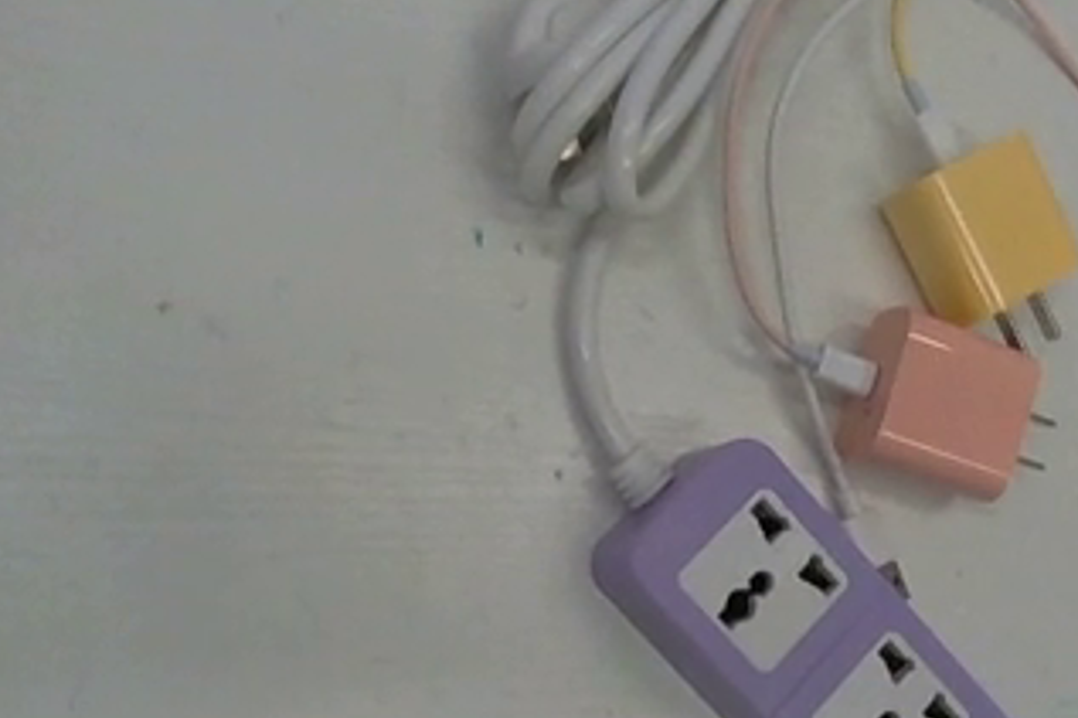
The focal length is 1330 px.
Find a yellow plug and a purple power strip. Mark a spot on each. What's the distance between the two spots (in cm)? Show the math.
Yellow plug: at (987, 243), depth ≈ 35.6 cm
Purple power strip: at (746, 583), depth ≈ 32.4 cm
Offset across the image ≈ 11.2 cm
Depth offset = 35.6 - 32.4 = 3.2 cm
Total distance = √(offset across the image² + depth offset²) = √(11.2² + 3.2²) = 11.6 cm
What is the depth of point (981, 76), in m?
0.388
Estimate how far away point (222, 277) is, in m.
0.314
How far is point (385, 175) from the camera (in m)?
0.328
